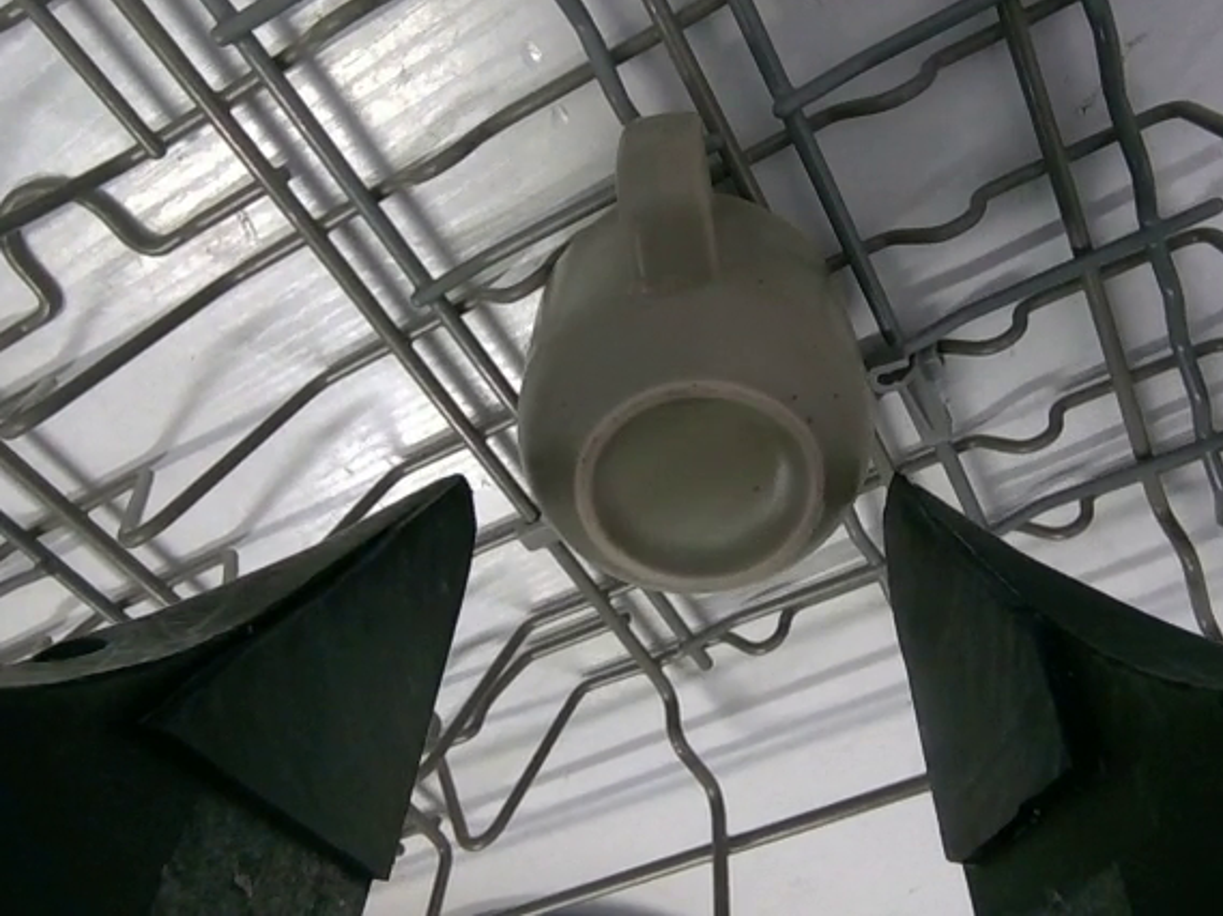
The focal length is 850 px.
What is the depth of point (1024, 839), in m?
0.084
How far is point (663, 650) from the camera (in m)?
0.241
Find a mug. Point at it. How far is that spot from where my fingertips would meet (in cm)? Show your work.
Where the fingertips would meet: at (673, 502), depth: about 14.9 cm
Mug: at (695, 422), depth: about 13.1 cm
Forward = object depth - fingertip depth = 13.1 - 14.9 = -1.8 cm
Right of the fingertips: about 0.4 cm
Down from the fingertips: about -1.5 cm
Distance = sqrt(forward^2 + right^2 + down^2) = sqrt((-1.8)^2 + 0.4^2 + (-1.5)^2) = 2.4 cm
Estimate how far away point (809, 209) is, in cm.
17.6
